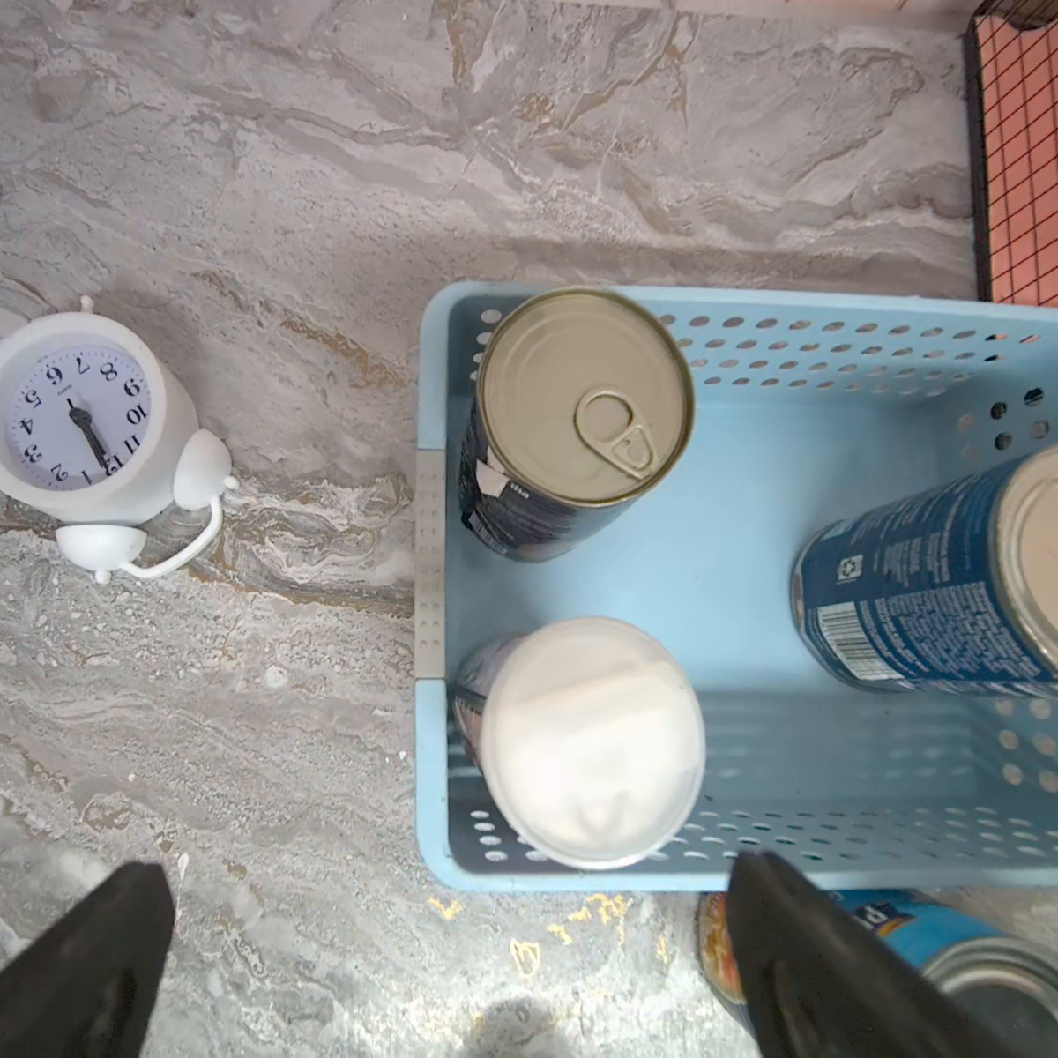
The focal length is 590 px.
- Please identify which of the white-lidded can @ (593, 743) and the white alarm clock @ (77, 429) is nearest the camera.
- I'd say the white-lidded can.
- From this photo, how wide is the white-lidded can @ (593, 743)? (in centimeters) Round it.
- Probably around 6 cm.
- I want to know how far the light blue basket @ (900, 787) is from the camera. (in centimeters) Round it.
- I'd estimate 29 cm.
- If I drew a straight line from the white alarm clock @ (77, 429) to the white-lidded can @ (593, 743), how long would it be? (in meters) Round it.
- Approximately 0.26 m.
